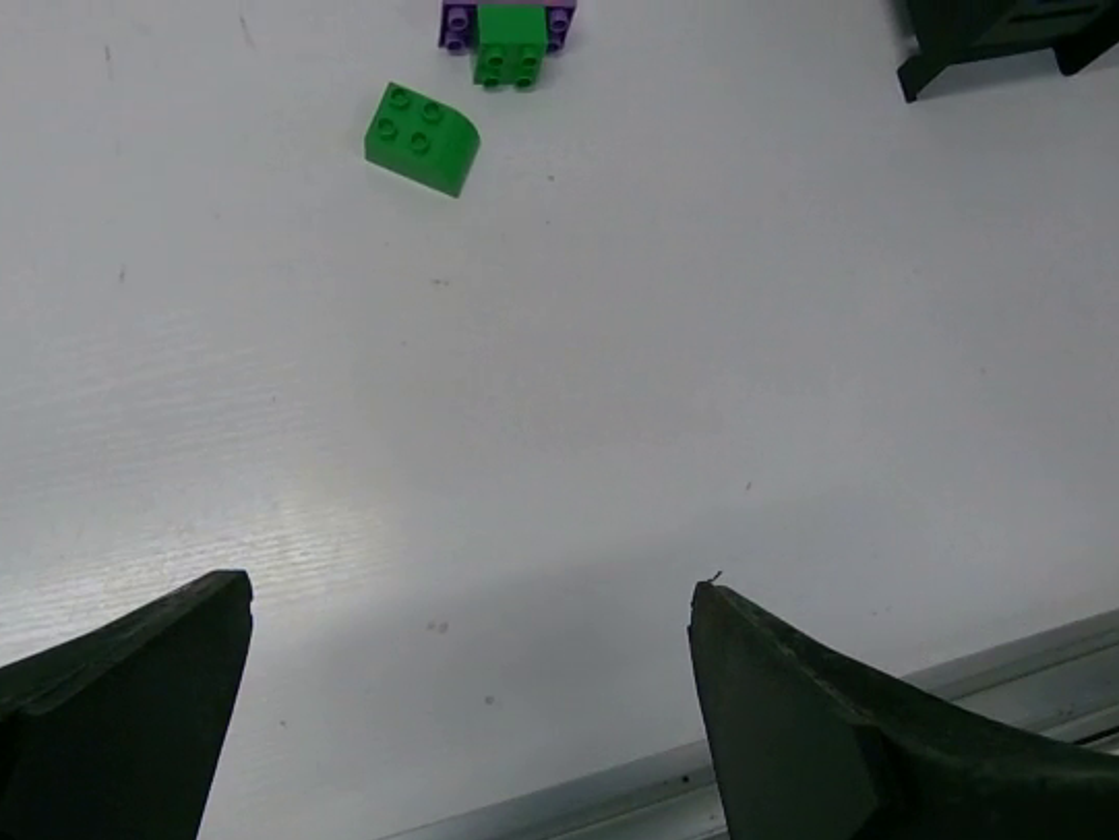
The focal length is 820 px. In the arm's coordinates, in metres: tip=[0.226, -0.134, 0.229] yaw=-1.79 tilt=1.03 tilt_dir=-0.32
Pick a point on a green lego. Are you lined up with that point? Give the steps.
Green lego: pixel (427, 143)
Where the gripper would land if it went straight down: (407, 608)
Gap right in the picture ≈ 0.003 m
Gap up in the picture ≈ 0.208 m
Picture right, in the arm's axes = (cos(yaw), sin(yaw)) = (cos(-1.79), sin(-1.79)) = (-0.217, -0.976)
Picture up, in the arm's axes = (-sin(yaw), cos(yaw)) = (0.976, -0.217)
Move = gap right × picture right + gap up × picture up = 0.003 × (-0.217, -0.976) + 0.208 × (0.976, -0.217) = (0.202, -0.048) m
Target = tip + move = (0.226, -0.134) + (0.202, -0.048) = (0.428, -0.182) m
Length of the move = √(0.202² + (-0.048)²) = 0.208 m
Lined up (within 0.02 m)? 0.208 ≥ 0.02, so no
